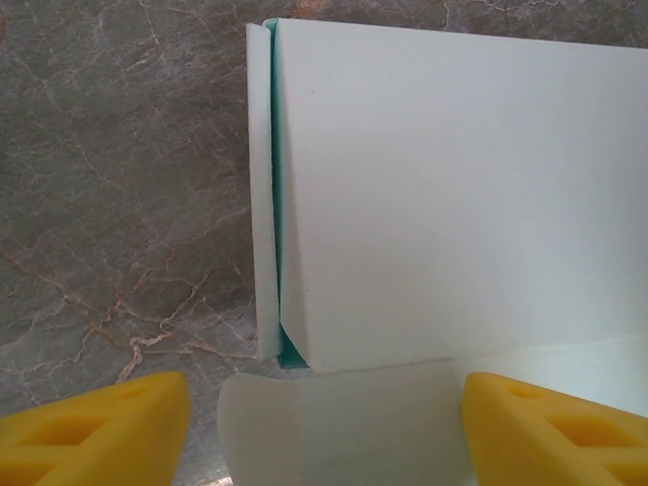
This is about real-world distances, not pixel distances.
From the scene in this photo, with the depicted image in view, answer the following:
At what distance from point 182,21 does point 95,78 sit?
0.04m

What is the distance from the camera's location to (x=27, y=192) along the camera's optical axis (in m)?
0.14

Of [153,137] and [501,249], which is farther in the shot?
[153,137]

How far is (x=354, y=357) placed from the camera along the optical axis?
0.10 metres

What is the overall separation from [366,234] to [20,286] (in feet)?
0.41

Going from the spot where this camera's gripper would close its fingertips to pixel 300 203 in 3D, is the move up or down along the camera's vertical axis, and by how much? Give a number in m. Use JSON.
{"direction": "up", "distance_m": 0.045}

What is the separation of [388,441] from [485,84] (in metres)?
0.11

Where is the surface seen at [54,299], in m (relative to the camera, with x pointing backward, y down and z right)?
(-0.142, 0.020, -0.095)

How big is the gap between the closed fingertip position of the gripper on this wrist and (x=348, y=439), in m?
0.01

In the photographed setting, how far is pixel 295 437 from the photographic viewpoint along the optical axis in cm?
9.2

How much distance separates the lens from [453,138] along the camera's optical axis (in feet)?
0.39

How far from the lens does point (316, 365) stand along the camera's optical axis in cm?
9.4

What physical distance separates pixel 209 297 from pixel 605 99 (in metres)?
0.16

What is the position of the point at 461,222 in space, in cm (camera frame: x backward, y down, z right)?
(-11.0, -0.6, 3.9)

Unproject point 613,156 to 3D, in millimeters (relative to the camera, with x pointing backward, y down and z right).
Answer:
(-128, -28, 96)

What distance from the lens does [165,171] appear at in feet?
0.49

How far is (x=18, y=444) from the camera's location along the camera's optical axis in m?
0.06

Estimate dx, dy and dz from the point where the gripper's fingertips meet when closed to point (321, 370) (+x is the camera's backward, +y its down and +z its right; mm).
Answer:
(-1, -5, -1)

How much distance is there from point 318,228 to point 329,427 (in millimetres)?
48

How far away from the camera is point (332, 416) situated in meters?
0.09

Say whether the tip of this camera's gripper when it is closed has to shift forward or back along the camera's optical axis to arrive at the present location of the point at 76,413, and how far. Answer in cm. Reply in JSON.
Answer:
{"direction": "back", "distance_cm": 2.2}

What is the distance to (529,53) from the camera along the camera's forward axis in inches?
5.31

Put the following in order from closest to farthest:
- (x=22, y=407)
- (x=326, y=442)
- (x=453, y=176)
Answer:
(x=326, y=442), (x=453, y=176), (x=22, y=407)

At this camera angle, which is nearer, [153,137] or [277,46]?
[277,46]

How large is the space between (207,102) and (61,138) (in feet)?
0.18

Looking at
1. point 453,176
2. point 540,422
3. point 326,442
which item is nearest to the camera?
point 540,422
